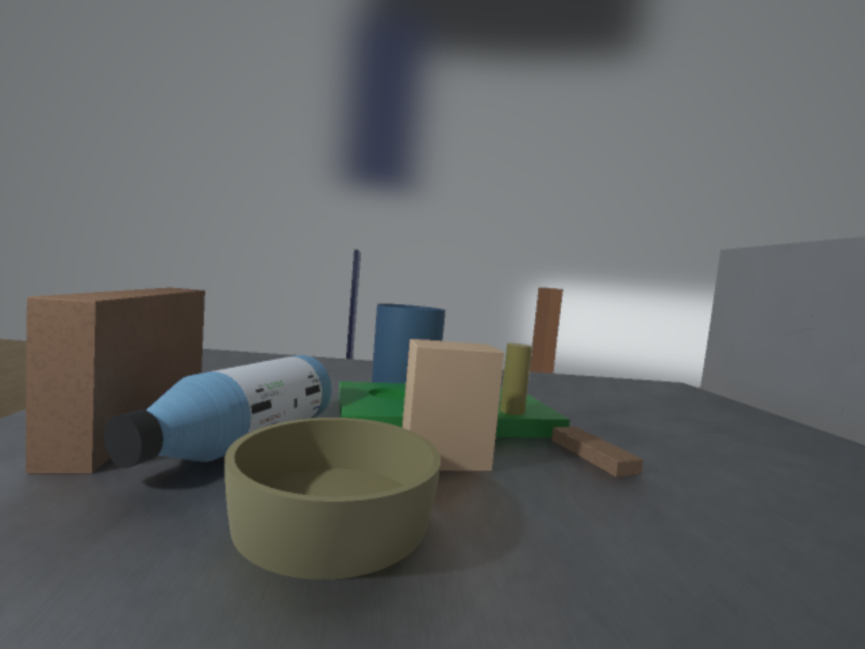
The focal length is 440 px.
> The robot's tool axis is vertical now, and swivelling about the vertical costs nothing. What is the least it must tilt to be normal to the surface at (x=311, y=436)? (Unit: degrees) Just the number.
85
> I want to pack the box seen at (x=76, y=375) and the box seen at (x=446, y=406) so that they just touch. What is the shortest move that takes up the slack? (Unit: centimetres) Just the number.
19.2
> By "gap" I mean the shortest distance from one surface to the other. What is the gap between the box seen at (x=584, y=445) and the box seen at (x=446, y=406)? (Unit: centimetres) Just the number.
8.4
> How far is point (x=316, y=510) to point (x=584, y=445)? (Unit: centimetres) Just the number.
25.0
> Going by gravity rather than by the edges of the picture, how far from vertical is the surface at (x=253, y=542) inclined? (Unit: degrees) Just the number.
9
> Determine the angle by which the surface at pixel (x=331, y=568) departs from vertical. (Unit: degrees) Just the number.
9
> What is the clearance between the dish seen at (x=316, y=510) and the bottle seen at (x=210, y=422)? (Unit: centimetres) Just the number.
3.3
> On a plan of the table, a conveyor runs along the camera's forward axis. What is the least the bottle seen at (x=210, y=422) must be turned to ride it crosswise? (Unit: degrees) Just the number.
70
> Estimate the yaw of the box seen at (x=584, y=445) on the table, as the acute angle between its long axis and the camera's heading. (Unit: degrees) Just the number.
23
